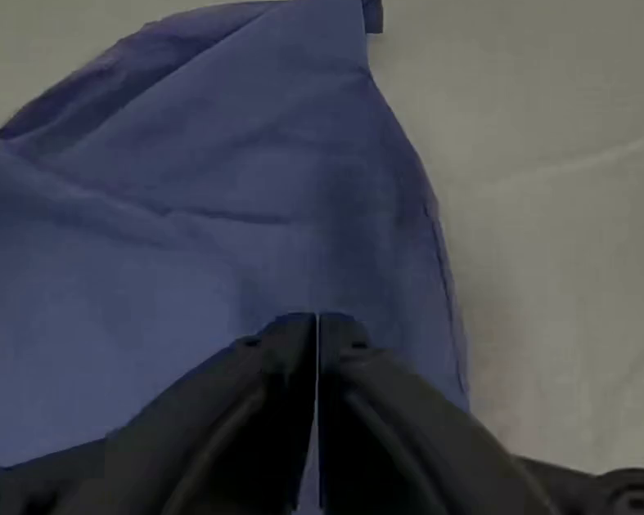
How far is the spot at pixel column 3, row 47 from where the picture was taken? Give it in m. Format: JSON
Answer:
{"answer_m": 0.258}
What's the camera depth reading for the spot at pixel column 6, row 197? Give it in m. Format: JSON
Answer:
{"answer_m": 0.187}
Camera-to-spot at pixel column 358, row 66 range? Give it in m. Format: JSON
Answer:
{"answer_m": 0.207}
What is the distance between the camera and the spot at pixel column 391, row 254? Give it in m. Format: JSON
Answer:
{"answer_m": 0.182}
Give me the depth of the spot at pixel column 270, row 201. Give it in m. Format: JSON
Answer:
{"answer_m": 0.193}
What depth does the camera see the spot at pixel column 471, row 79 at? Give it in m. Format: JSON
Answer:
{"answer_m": 0.233}
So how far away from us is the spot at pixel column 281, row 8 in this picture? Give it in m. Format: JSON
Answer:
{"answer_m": 0.209}
